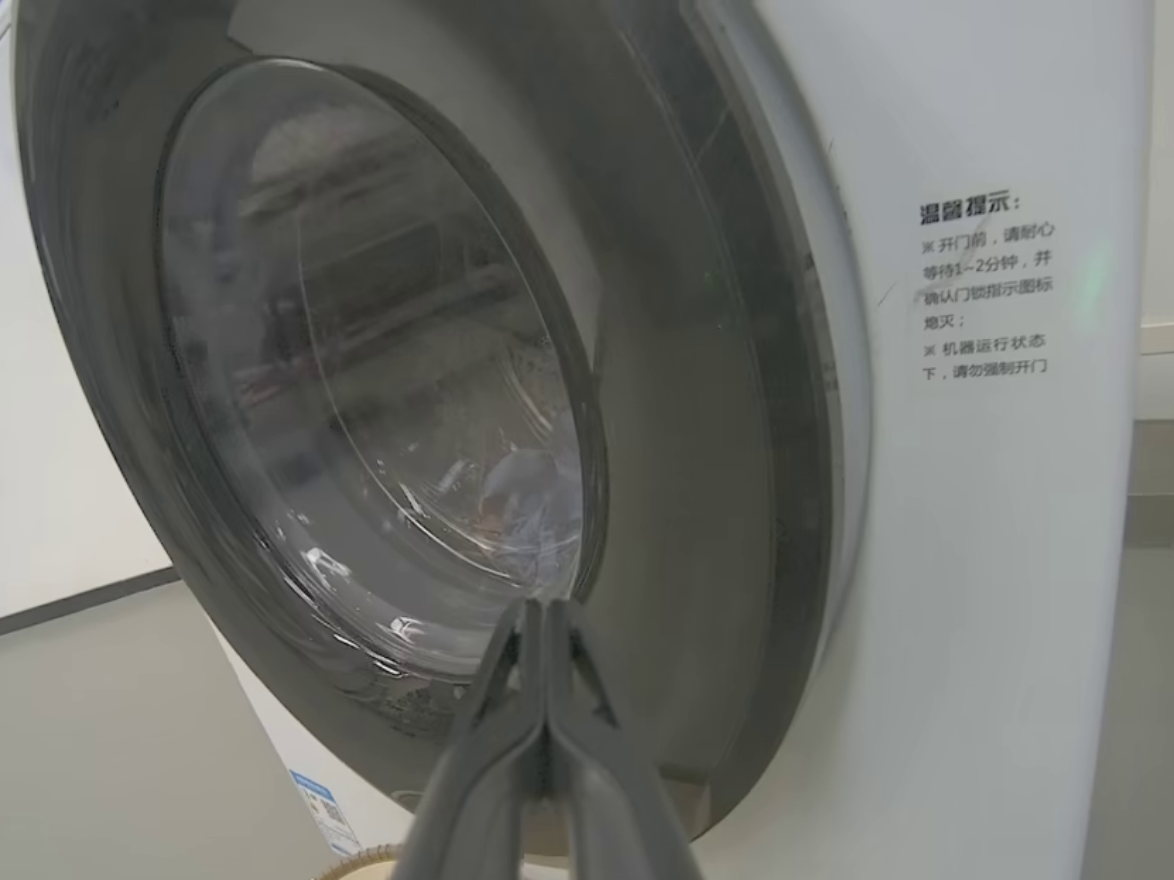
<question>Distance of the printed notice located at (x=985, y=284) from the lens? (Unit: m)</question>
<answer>0.158</answer>
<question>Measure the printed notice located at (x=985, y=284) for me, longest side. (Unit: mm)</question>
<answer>44</answer>
